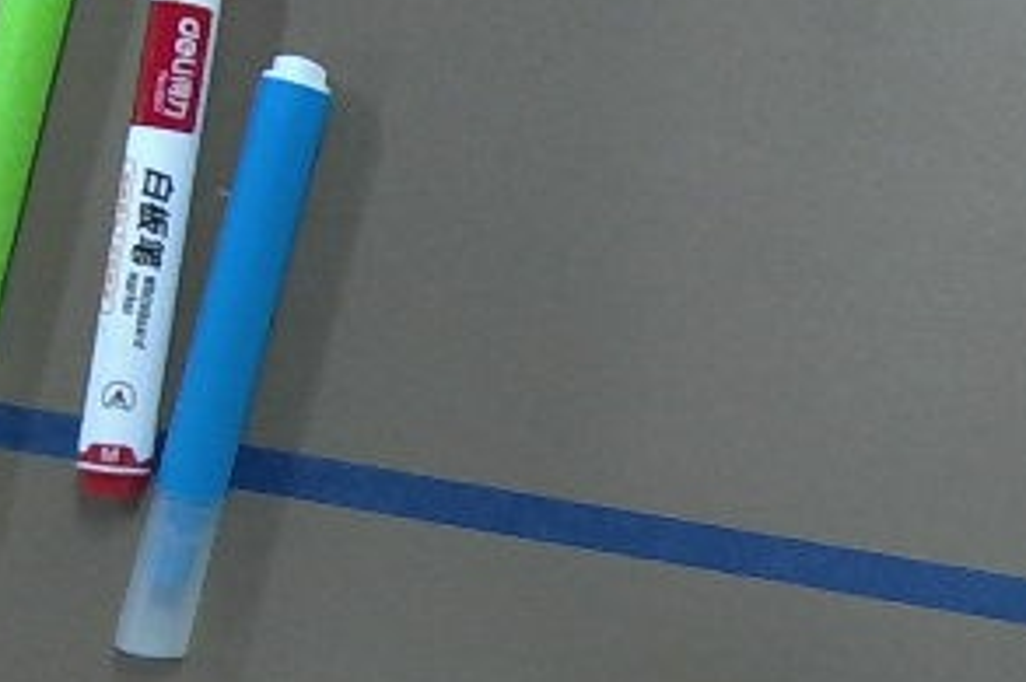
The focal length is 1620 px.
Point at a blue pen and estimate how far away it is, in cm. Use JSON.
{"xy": [295, 89], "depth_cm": 35.0}
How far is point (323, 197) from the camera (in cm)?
36.3
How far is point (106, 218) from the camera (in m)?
0.363
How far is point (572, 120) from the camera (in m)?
0.362
